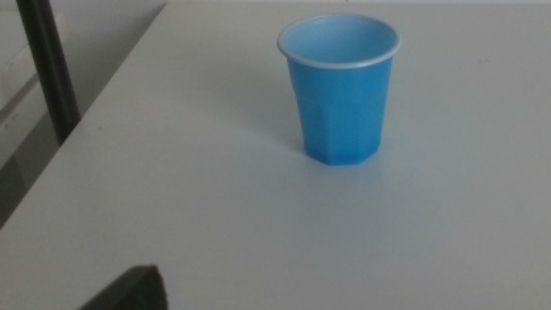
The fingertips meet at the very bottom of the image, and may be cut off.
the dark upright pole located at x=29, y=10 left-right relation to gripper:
Left.
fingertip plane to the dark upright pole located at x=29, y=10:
314 mm.
